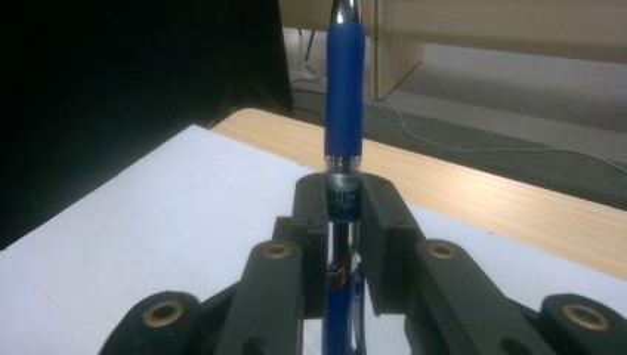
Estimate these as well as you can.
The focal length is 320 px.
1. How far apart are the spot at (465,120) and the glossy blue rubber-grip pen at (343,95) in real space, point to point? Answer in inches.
roughly 65.5 inches
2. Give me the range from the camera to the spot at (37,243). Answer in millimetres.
roughly 326 millimetres
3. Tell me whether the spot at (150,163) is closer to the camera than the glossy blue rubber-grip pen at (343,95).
no
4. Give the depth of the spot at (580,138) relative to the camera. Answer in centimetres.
roughly 136.7 centimetres
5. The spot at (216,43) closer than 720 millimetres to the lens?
no
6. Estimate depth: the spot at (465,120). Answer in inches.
roughly 61.1 inches
